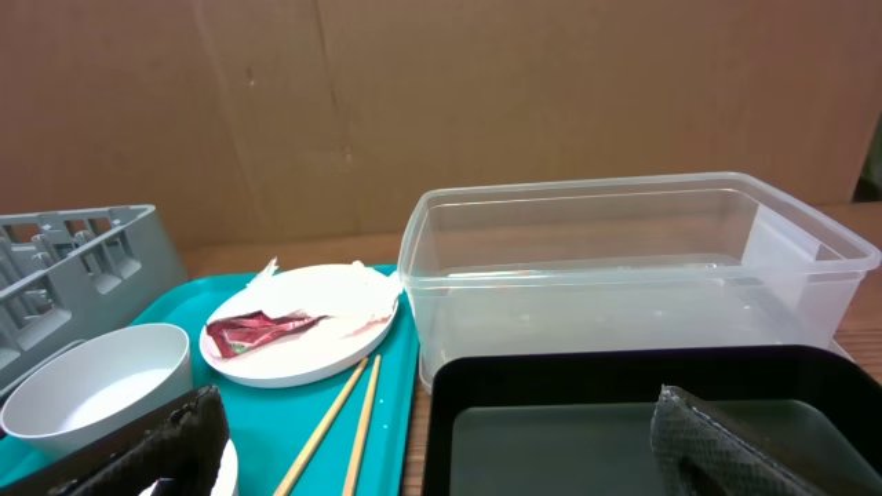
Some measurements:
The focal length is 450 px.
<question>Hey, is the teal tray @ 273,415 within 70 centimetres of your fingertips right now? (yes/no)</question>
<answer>yes</answer>
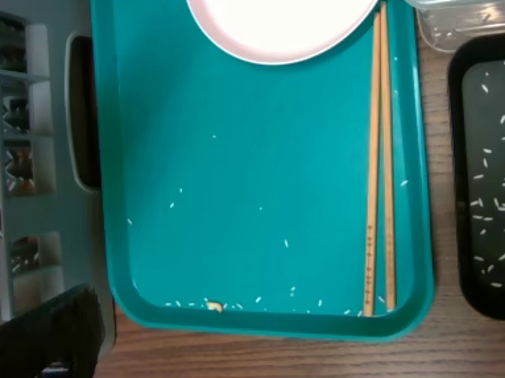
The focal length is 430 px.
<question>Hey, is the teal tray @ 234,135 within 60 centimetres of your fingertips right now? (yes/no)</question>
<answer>yes</answer>
